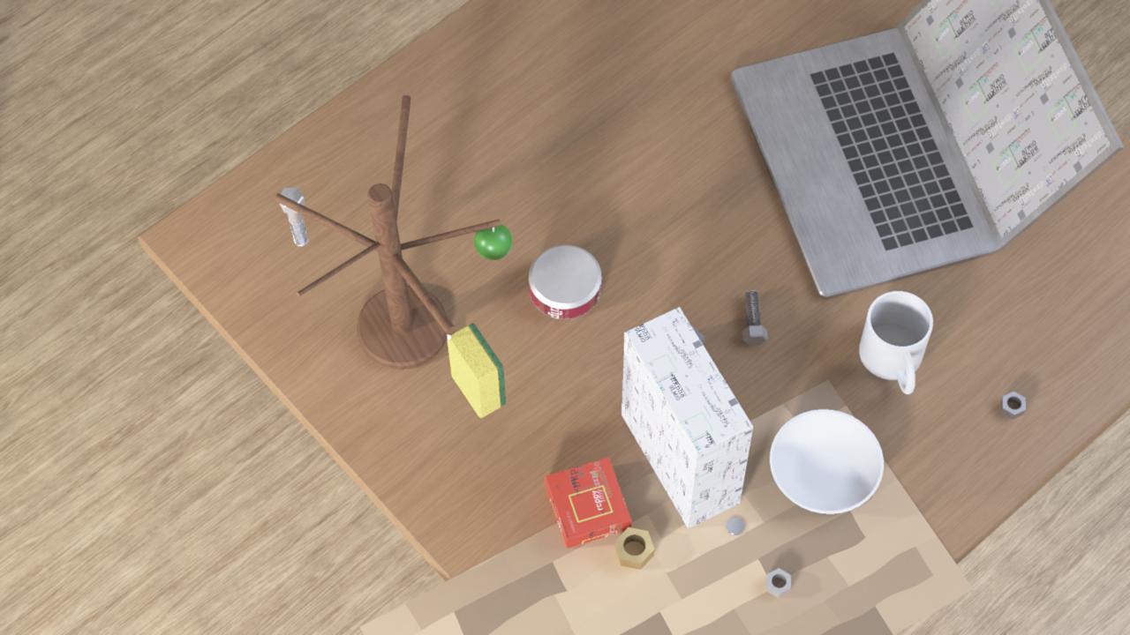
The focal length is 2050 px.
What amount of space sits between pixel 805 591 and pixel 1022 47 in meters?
0.694

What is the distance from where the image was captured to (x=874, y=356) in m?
2.332

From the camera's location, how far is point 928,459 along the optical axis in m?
2.315

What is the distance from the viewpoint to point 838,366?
2.369 meters

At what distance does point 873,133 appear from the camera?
2501 millimetres

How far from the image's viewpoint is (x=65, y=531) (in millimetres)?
3077

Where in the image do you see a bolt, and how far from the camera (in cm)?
(753,321), 237.6 cm

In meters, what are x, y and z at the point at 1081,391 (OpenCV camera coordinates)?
(0.593, 0.085, 2.352)

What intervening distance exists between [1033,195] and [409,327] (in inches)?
29.17

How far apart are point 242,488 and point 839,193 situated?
111.9 centimetres

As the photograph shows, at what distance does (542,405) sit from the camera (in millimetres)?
2350

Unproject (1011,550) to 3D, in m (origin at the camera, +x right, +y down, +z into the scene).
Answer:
(0.663, 0.347, 3.050)

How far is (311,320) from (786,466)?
57.9cm

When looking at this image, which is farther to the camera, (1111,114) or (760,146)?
(1111,114)

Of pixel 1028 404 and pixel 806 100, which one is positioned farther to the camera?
pixel 806 100

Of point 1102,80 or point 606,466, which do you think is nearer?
point 606,466

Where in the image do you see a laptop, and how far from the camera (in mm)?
(925, 138), 2498 mm

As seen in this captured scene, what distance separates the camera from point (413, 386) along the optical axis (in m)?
2.362

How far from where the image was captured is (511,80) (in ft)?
8.390
